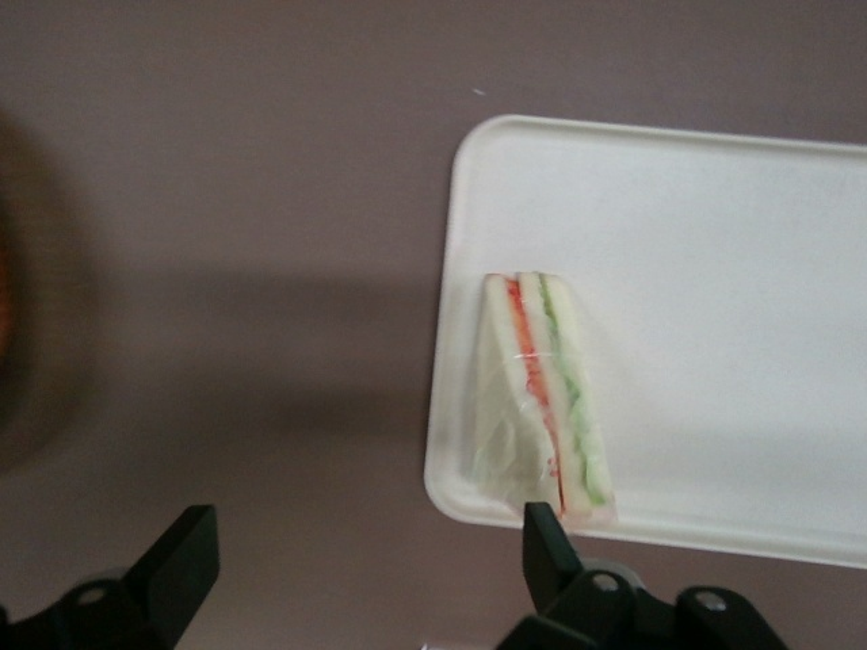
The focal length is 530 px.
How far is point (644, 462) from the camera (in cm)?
35.5
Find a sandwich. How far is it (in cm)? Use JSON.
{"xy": [542, 398], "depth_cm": 30.9}
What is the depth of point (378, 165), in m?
0.330
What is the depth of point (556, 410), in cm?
30.3
